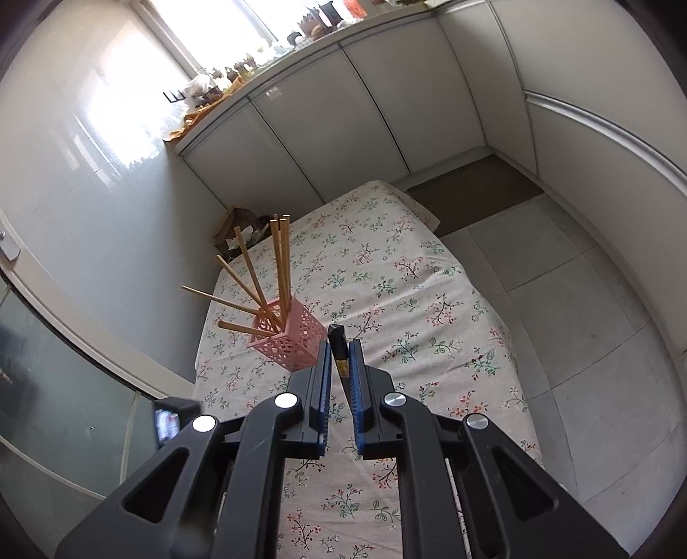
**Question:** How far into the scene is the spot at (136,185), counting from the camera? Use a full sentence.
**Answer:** The photo places the spot at (136,185) at a depth of 655mm.

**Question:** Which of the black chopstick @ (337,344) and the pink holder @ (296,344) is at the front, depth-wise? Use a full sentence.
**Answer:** Of the two, the black chopstick @ (337,344) and the pink holder @ (296,344), the one nearest the camera is the black chopstick.

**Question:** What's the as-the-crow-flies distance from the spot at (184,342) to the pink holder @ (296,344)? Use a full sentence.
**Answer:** From the spot at (184,342) to the pink holder @ (296,344) it is 528mm.

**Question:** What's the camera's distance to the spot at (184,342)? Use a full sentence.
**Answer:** The spot at (184,342) appears at a camera distance of 678mm.

